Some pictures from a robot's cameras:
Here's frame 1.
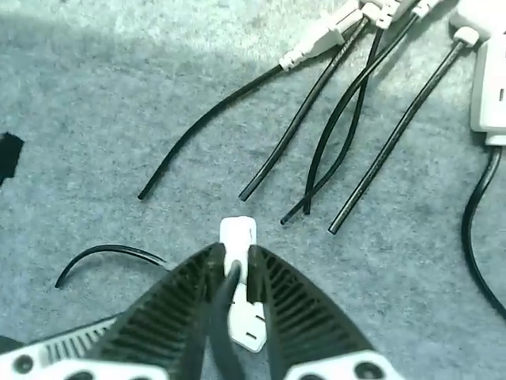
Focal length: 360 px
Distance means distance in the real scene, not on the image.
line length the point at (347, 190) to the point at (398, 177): 31 millimeters
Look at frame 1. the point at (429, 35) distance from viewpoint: 206 millimeters
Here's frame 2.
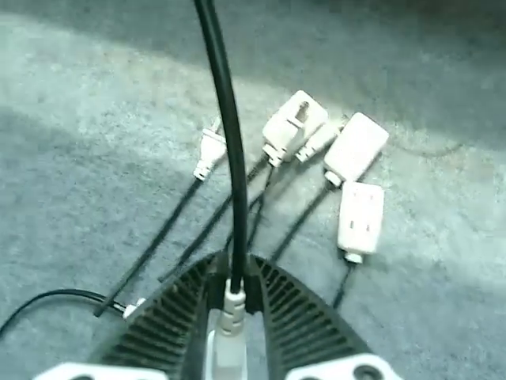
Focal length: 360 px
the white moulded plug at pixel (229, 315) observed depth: 117 millimeters
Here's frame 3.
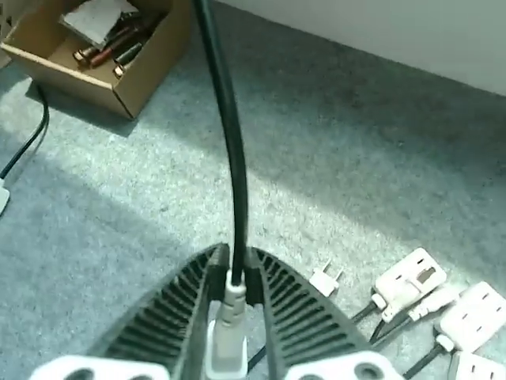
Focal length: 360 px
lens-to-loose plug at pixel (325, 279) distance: 283 millimeters
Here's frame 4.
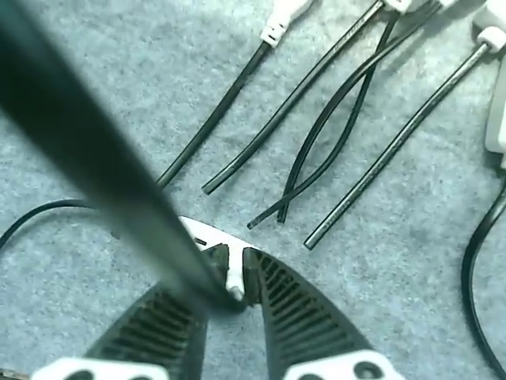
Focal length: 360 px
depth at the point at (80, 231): 202 millimeters
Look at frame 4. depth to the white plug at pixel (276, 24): 183 millimeters
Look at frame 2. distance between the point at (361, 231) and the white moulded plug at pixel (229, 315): 169 millimeters
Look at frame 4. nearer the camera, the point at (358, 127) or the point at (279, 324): the point at (279, 324)
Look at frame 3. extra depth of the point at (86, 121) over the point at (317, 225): 71 millimeters
